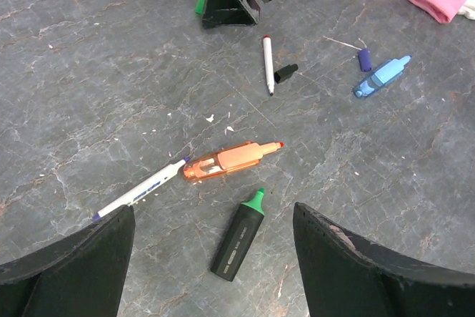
Trimming the picture strip by strip from its top, does the orange marker seen at column 238, row 157 survive longer than the black cap seen at column 284, row 73?
Answer: yes
Suppose the black cap seen at column 284, row 73 is pushed on its right side, camera view. Does it slide toward the blue marker seen at column 389, row 71?
Answer: no
Suppose a straight sweep across the picture passes the blue marker seen at column 389, row 71 and then the orange marker seen at column 238, row 157. Does it end on the right or left side?
Answer: left
